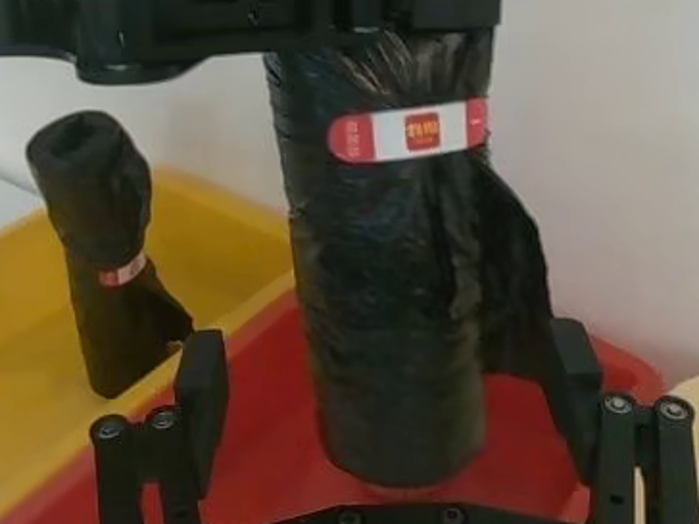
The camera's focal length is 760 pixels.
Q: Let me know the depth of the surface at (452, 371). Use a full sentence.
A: The range from the camera to the surface at (452, 371) is 17.9 centimetres.
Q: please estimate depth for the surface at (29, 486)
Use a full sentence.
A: In this image, the depth of the surface at (29, 486) is roughly 30.1 centimetres.
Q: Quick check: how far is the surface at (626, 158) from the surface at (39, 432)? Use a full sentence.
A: The distance separating the surface at (626, 158) and the surface at (39, 432) is roughly 32.9 centimetres.
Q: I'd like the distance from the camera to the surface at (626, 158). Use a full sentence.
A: Relative to the camera, the surface at (626, 158) sits at a depth of 33.1 centimetres.
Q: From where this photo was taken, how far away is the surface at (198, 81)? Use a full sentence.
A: From where the picture was taken, the surface at (198, 81) is about 45.8 centimetres away.
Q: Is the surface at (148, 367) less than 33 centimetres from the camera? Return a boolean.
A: false
